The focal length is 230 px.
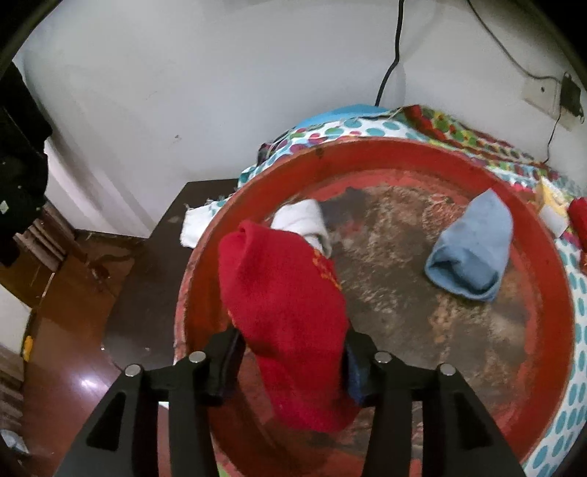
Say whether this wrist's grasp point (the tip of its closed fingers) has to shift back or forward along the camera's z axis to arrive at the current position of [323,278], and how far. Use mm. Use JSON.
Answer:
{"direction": "back", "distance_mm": 34}

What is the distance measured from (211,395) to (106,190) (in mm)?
1092

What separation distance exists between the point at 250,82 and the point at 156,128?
29.5 centimetres

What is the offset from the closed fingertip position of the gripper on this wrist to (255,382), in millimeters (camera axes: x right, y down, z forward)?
(-22, 52, 0)

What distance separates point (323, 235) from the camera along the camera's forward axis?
0.491ft

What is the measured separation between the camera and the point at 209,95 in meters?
0.348

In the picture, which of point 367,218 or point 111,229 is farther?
point 111,229

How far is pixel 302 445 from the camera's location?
101mm

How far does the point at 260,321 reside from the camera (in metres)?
0.085

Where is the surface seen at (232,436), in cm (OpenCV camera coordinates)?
(-3.2, 10.3, 9.3)

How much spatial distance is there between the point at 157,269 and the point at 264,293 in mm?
411

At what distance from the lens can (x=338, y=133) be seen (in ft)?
0.801

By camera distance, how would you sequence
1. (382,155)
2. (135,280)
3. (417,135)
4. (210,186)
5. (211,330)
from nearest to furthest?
(211,330) → (382,155) → (417,135) → (135,280) → (210,186)

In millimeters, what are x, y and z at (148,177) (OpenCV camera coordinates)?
(-461, -249, 602)

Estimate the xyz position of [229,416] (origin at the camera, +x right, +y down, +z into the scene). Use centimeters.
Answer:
(-3.6, 9.8, 10.5)

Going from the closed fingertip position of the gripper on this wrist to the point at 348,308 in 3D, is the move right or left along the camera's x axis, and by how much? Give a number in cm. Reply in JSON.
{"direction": "right", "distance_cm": 4.2}

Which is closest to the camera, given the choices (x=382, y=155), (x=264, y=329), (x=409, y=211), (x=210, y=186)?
(x=264, y=329)

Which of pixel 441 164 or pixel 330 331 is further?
pixel 441 164

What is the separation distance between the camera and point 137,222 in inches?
35.45

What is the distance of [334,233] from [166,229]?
0.433m

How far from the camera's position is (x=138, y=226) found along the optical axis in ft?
3.051

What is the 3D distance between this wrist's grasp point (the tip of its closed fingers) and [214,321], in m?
0.061

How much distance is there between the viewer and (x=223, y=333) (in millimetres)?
91

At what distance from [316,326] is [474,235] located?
137mm

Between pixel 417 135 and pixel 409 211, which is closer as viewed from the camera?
pixel 409 211

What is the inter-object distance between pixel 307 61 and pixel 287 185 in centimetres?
24.8

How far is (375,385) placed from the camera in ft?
0.214
